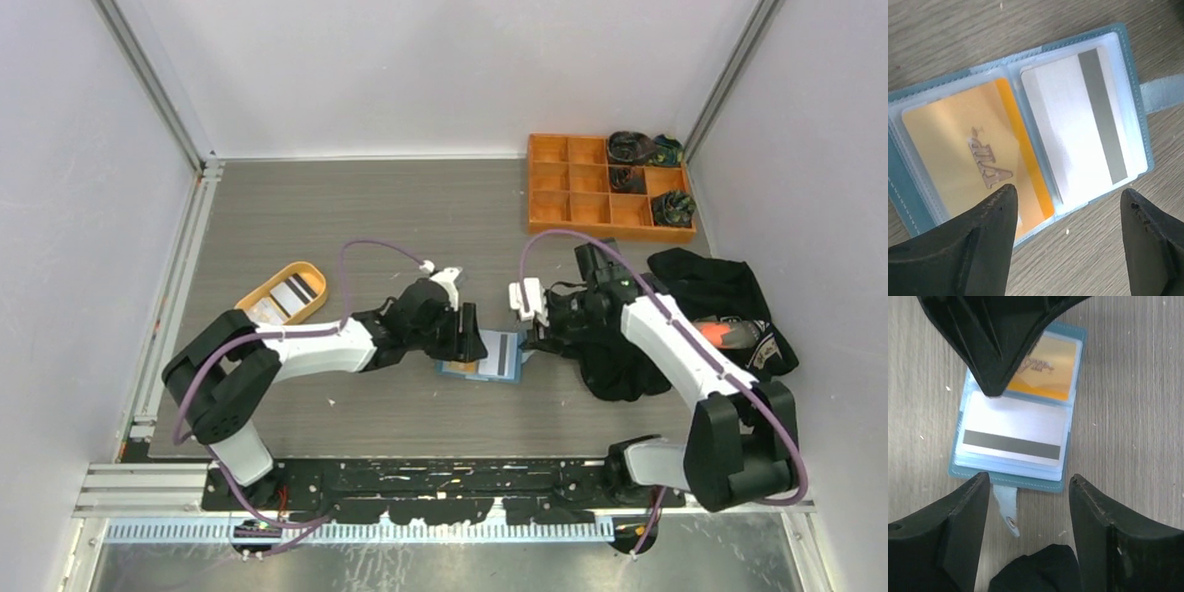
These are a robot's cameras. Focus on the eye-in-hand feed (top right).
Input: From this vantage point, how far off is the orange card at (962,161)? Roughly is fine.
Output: 16 cm
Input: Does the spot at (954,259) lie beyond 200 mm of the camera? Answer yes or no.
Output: No
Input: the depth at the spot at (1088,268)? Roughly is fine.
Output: 22 cm
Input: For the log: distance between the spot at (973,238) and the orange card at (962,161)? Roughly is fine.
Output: 7 cm
